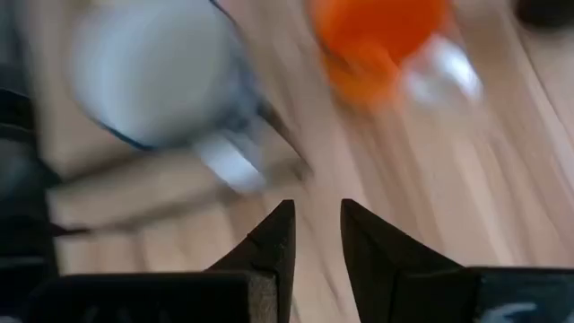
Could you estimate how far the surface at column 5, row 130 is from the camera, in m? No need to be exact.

0.29 m.

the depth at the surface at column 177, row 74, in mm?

143 mm.

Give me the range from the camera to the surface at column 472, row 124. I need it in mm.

259 mm.

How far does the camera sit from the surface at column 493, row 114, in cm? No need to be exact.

26 cm.

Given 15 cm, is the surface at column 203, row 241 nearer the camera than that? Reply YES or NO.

NO.

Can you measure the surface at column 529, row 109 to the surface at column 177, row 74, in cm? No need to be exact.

29 cm.

